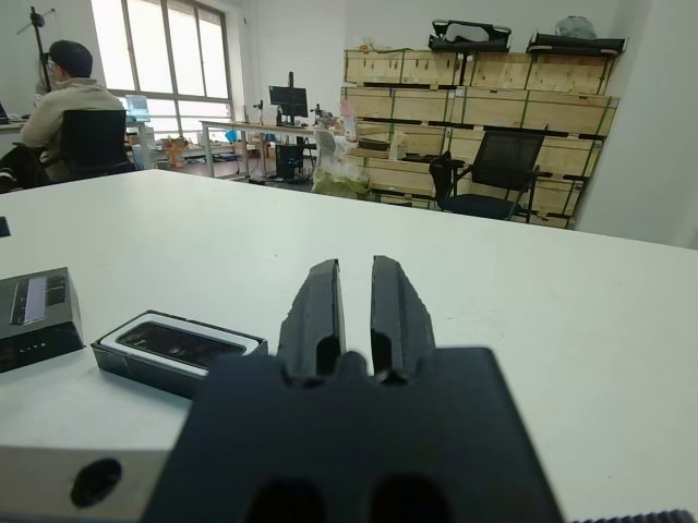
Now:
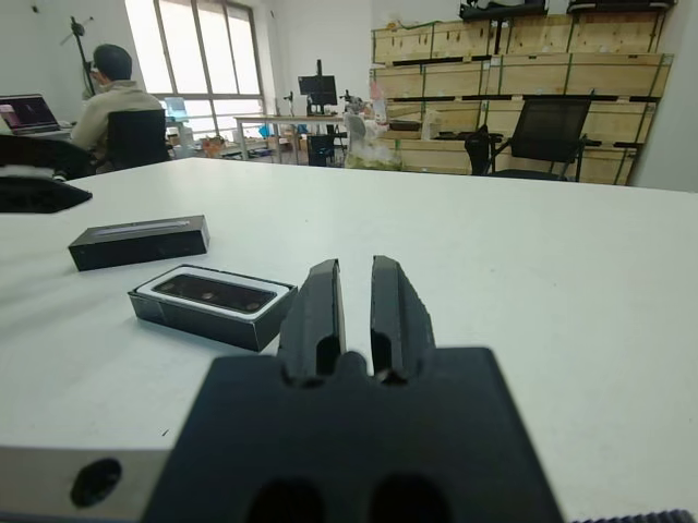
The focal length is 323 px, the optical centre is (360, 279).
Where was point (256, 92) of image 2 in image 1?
[225, 96]
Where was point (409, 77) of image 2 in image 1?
[379, 99]
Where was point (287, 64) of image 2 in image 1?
[258, 72]
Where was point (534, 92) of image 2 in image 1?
[494, 123]
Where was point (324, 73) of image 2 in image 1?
[295, 85]
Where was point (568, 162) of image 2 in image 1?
[522, 191]
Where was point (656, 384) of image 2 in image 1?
[584, 442]
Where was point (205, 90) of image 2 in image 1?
[170, 90]
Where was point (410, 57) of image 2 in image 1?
[381, 79]
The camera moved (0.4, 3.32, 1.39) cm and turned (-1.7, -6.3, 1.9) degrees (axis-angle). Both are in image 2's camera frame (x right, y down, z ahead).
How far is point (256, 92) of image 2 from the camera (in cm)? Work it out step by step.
In image 1: (225, 96)
Lens distortion: small
With the camera's turn undone = (225, 96) rotated by (1.7, 6.3, -1.9) degrees = (257, 95)
Shift in y = 95 − 92 = 3 px, too small to triangulate
Depth ≈ 475.3 cm
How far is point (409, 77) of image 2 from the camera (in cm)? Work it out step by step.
In image 1: (379, 99)
Lens distortion: small
With the camera's turn undone = (379, 99) rotated by (1.7, 6.3, -1.9) degrees = (409, 83)
Shift in y = 83 − 77 = 6 px, too small to triangulate
Depth ≈ 259.1 cm
